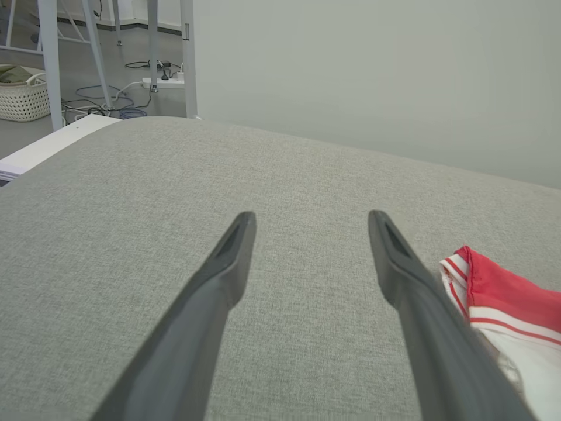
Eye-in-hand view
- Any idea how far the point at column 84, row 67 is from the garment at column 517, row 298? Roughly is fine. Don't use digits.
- Two hundred thirty centimetres
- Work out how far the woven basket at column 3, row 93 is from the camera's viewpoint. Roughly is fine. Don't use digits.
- One hundred five centimetres
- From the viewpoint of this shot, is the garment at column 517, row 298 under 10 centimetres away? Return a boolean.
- False
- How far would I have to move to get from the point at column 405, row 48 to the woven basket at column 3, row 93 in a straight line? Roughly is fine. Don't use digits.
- One hundred thirty-seven centimetres
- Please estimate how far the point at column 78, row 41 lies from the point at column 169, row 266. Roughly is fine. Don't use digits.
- Two hundred eighty-four centimetres
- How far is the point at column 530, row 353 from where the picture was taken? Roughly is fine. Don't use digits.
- Twenty centimetres
